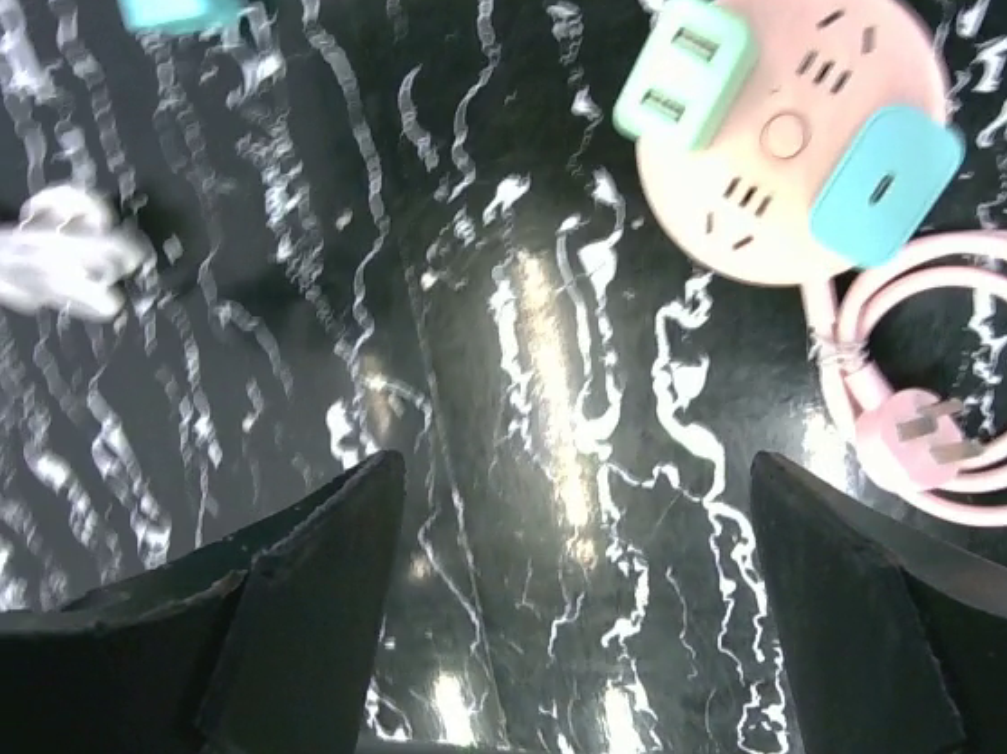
If the image centre were the origin and the x-axis pointed left, would the round pink power strip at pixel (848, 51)'s x value be negative or positive?

negative

If objects were handed over in order from the top of the image to the bottom, which of the round pink power strip or the pink plug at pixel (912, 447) would be handed over last?

the pink plug

If this photo were rotated 90 degrees counterclockwise, would the pink plug end up nearer the top or bottom?

top

